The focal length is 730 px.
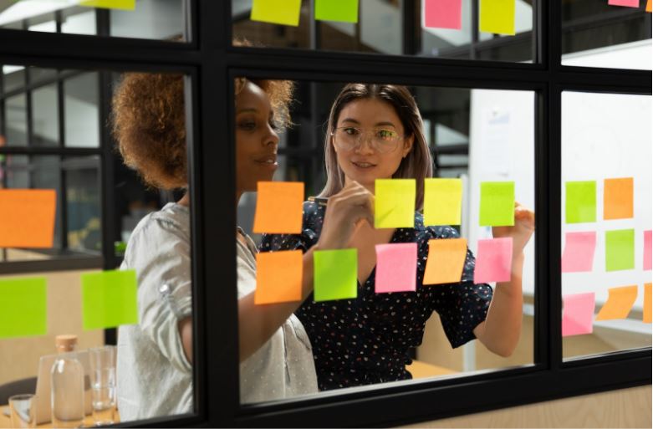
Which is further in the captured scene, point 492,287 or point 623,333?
point 623,333

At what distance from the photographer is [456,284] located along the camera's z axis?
1.61 m

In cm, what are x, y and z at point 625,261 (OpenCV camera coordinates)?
(63, 10, 153)

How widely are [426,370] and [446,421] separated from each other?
1.01m

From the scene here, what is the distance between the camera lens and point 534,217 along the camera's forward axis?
4.61ft

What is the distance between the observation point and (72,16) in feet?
14.8

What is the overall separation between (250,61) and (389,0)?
4.02 metres

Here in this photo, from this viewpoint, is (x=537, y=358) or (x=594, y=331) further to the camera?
(x=594, y=331)

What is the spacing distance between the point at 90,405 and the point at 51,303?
7.55 feet

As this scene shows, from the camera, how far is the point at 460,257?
1391 mm

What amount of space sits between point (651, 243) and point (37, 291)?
4.07ft

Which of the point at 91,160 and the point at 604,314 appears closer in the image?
the point at 604,314

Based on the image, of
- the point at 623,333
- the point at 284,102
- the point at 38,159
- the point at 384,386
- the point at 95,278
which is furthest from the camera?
the point at 38,159

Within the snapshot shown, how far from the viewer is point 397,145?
165 centimetres

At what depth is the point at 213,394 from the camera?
1112 mm

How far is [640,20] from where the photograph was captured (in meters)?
3.30

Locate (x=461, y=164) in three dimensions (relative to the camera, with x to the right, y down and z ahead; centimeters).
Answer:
(82, -30, 440)

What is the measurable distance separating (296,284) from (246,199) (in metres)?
3.76

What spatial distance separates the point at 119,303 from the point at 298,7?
0.55 meters

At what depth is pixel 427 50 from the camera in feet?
14.9

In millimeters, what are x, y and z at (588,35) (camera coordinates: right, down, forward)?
(1266, -866, 3512)

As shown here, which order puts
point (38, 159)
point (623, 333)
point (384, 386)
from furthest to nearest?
point (38, 159) > point (623, 333) > point (384, 386)

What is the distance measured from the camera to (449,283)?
1.58 meters
